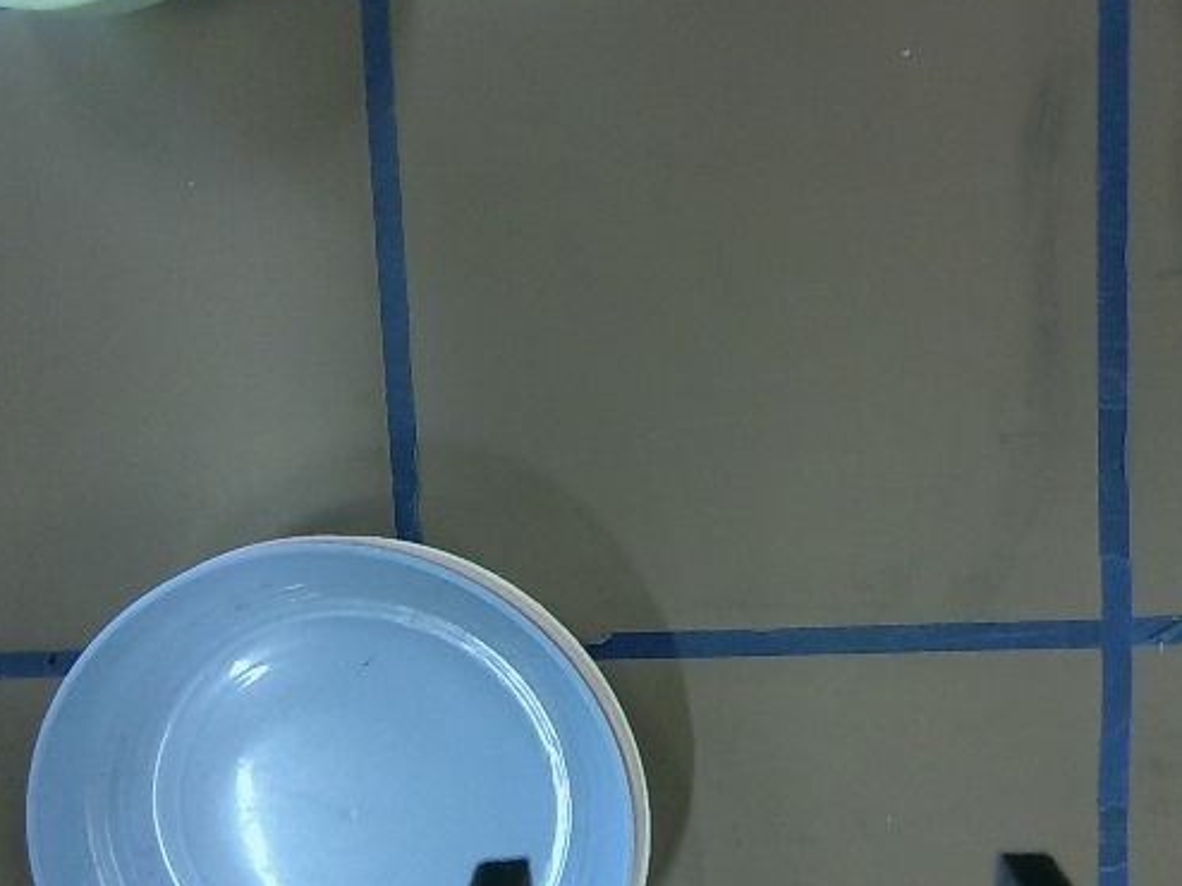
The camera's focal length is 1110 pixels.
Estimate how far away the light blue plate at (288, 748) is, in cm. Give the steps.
Actual size: about 20.7 cm
Opposite edges: (30, 844), (637, 761)
Apparent size = sqrt((637 - 30)^2 + (844 - 761)^2) = 613 px
Depth = focal length * actual size / apparent size = 1110 * 20.7 / 613 = 37.5 cm
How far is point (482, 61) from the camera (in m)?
0.377
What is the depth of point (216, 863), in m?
0.407
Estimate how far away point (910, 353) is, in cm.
37.6
